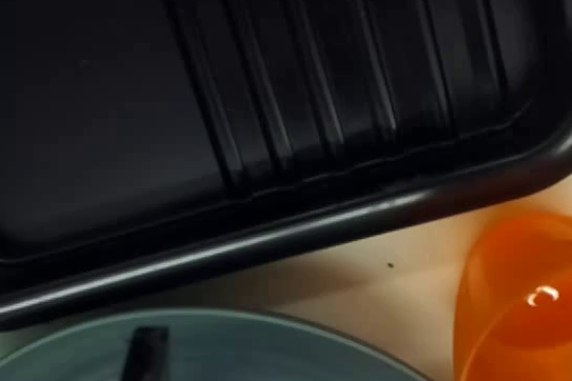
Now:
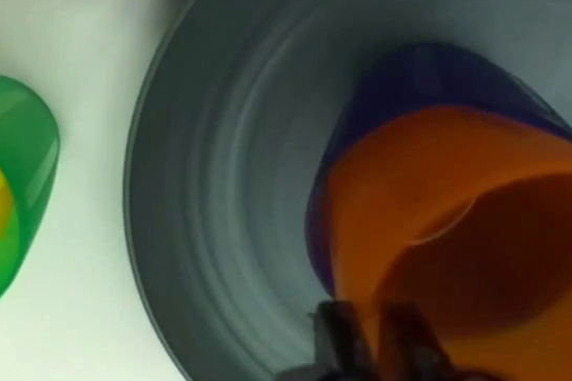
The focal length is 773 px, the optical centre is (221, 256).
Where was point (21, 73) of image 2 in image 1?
out of view
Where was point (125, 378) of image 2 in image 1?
out of view
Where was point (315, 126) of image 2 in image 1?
out of view
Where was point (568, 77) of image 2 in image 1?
out of view
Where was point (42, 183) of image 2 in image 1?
out of view
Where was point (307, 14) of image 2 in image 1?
out of view
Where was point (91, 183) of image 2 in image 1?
out of view
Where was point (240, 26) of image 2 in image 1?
out of view
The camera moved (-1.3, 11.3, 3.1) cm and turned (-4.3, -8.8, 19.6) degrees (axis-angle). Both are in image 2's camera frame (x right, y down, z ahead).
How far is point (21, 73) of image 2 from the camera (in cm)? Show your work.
In image 1: out of view, so can't triangulate
Depth ≈ 29.5 cm
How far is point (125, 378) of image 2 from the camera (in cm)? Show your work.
In image 1: out of view, so can't triangulate
Depth ≈ 35.5 cm
